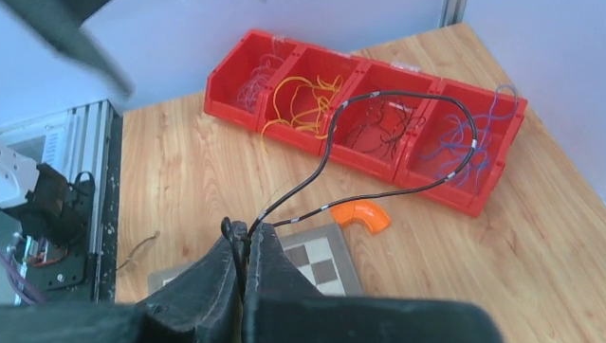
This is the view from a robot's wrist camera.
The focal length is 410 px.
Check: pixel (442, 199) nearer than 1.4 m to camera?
Yes.
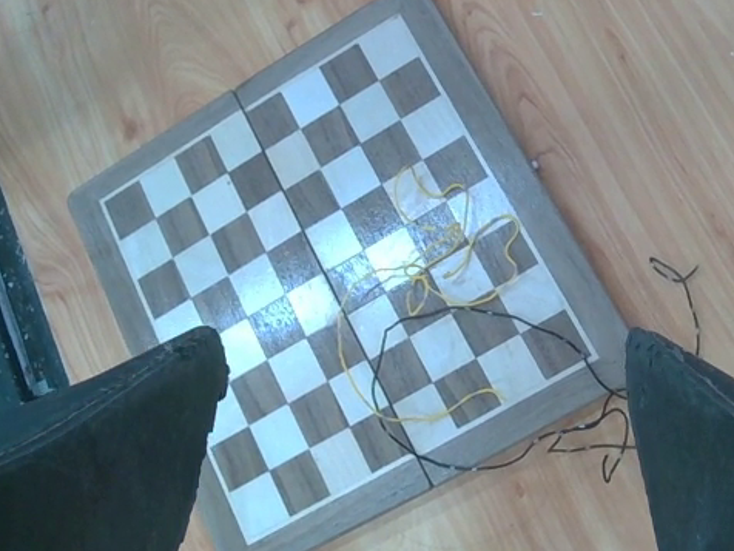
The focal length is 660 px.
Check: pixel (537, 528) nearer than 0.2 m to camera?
No.
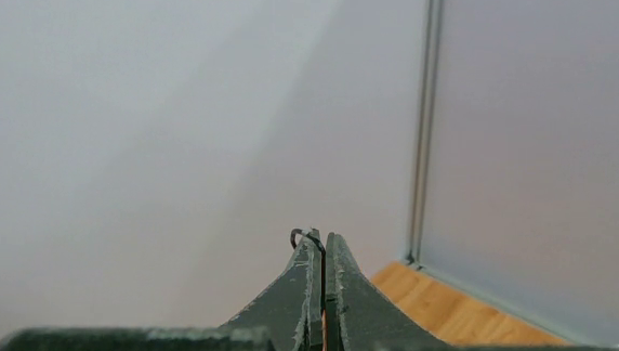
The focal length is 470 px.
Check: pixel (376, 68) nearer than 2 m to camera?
Yes.
